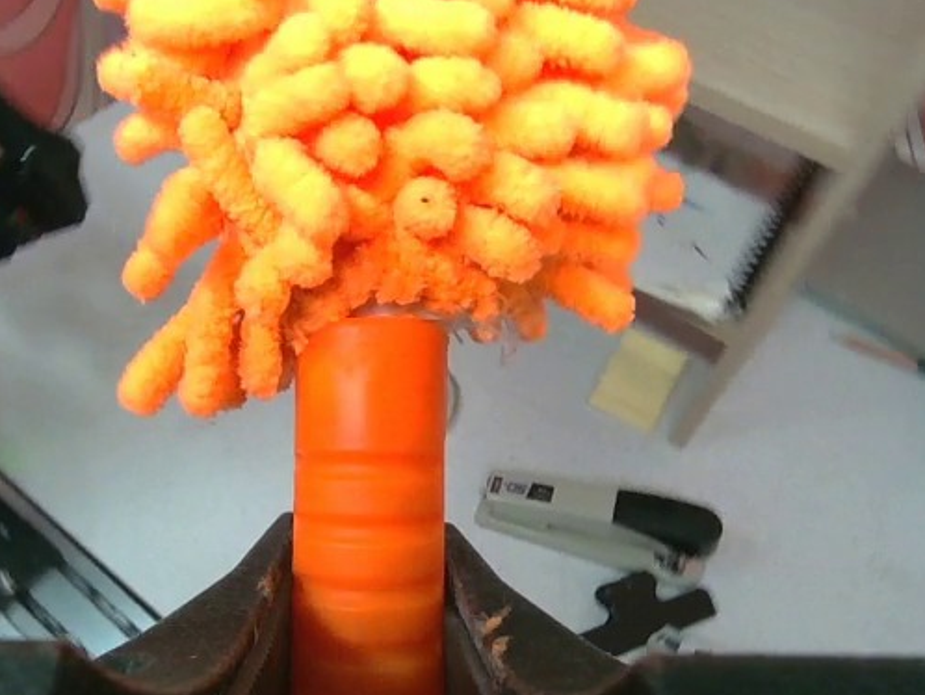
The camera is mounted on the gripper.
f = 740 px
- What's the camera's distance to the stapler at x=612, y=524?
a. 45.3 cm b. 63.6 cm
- a
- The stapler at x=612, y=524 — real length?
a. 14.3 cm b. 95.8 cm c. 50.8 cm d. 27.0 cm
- a
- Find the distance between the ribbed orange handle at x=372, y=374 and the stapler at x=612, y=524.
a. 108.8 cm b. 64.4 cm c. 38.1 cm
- c
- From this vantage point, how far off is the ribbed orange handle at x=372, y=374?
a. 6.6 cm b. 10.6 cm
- b
